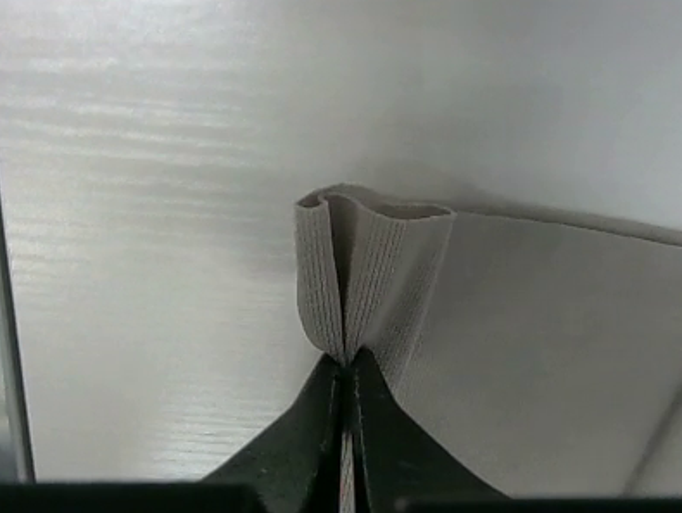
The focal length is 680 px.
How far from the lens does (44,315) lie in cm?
17.7

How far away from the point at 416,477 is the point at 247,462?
2.2 cm

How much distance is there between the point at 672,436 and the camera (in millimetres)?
199

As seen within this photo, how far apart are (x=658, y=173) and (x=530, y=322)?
0.050 m

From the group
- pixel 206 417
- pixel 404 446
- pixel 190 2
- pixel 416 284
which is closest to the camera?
pixel 404 446

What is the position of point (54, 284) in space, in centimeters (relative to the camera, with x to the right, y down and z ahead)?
(-7.4, 0.7, 17.4)

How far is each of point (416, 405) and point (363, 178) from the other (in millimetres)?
68

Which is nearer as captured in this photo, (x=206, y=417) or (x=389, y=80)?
(x=389, y=80)

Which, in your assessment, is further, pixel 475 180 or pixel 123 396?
pixel 123 396

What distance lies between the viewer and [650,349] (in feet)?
0.615

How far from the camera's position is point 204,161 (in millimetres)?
163

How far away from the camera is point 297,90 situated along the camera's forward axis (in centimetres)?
15.7

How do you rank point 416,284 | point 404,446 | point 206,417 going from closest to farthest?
1. point 404,446
2. point 416,284
3. point 206,417

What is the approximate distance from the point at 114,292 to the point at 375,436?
0.342 feet

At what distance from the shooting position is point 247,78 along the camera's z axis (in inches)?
6.13

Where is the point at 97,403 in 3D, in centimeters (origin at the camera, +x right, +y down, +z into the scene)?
(-6.8, 4.1, 18.9)

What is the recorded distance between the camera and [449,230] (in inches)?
6.73

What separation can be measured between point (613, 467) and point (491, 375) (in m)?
0.054

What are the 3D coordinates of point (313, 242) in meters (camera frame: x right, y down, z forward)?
(-0.006, -0.003, 0.155)

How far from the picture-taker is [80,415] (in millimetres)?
190

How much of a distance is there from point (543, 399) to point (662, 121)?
0.082 m

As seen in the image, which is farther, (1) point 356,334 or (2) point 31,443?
(2) point 31,443

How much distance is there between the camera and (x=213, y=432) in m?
0.194
